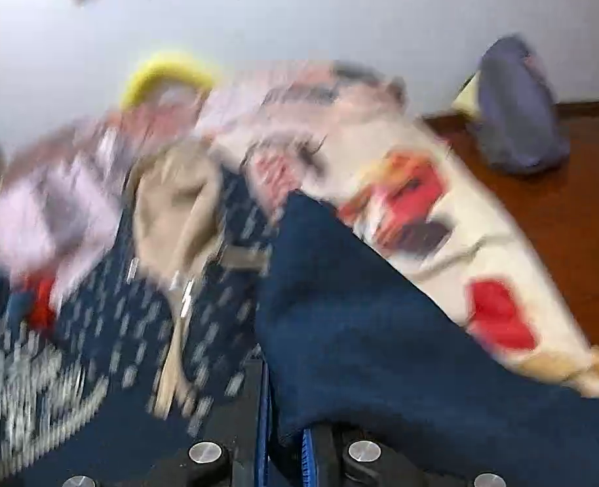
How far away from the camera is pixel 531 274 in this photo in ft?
1.353

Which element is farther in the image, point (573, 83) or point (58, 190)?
point (573, 83)

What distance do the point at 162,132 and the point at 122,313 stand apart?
1.354ft

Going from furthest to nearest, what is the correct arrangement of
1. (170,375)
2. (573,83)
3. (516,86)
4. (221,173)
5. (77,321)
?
(573,83), (516,86), (221,173), (77,321), (170,375)

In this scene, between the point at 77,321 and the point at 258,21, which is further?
the point at 258,21

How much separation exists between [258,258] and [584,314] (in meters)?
0.887

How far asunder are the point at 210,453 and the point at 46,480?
296 millimetres

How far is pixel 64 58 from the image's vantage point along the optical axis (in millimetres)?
1198

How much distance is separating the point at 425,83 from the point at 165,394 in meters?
1.393

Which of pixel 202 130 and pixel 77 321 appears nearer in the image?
pixel 77 321

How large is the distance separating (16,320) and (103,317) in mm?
125

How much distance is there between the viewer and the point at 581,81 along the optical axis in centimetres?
129.2

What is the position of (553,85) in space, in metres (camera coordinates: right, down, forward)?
(1.035, -0.655, 1.319)

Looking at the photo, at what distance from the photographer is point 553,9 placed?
110.7cm

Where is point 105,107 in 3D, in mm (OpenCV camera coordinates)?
(-726, -532, 1355)

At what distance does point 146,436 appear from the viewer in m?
0.280

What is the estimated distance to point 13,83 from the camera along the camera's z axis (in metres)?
1.219

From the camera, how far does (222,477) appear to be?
0.070 meters

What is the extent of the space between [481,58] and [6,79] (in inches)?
71.70

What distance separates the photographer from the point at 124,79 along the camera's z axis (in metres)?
1.295

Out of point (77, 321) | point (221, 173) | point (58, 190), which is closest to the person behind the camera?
point (77, 321)

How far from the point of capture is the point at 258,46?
126.1cm

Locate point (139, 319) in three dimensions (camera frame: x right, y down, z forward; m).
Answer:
(-0.158, 0.074, 0.373)
